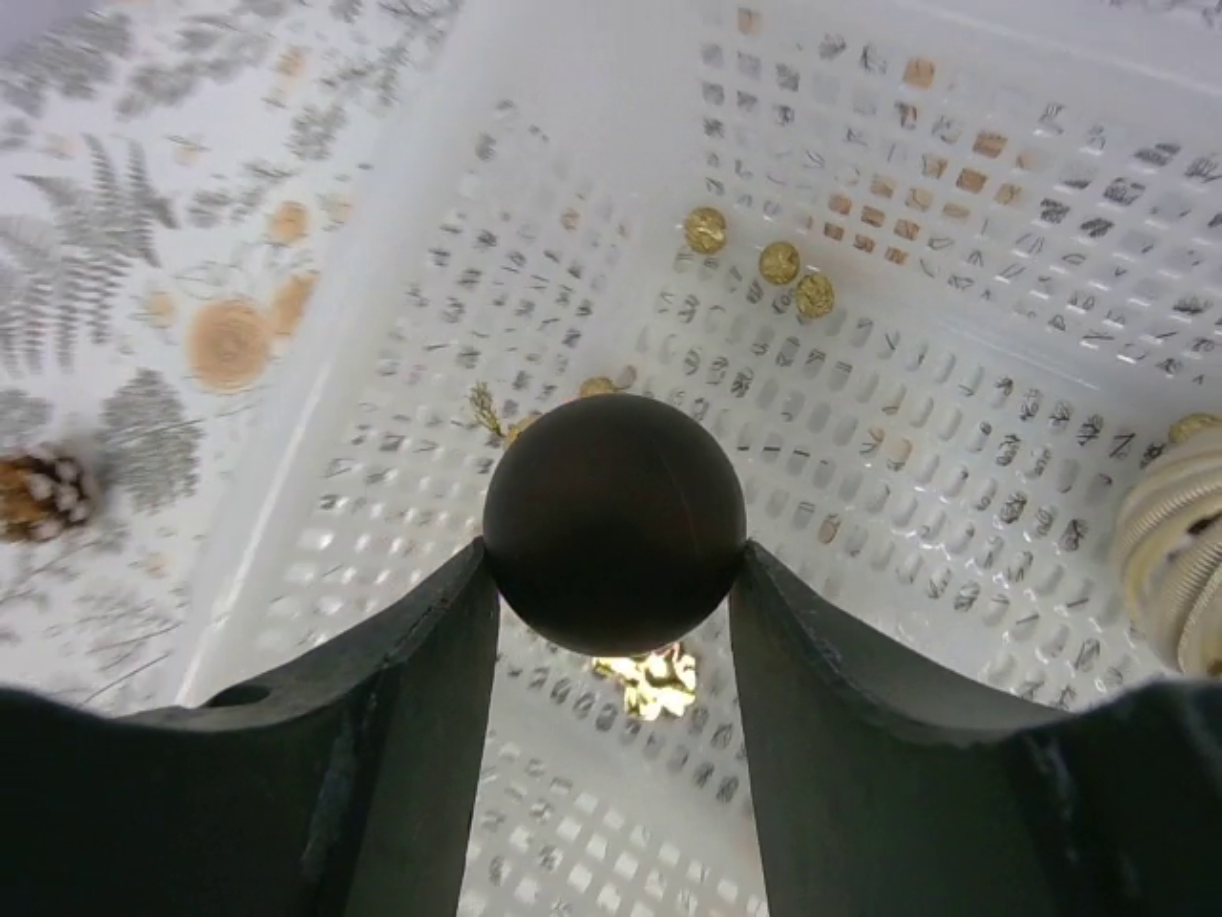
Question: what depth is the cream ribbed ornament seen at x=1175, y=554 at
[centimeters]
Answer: Roughly 17.9cm.

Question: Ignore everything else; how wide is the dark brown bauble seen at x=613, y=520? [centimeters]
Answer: roughly 4.7cm

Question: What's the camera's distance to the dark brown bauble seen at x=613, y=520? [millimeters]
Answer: Somewhere near 123mm.

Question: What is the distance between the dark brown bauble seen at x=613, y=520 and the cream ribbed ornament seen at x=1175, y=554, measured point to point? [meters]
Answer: Around 0.147m, point to point.

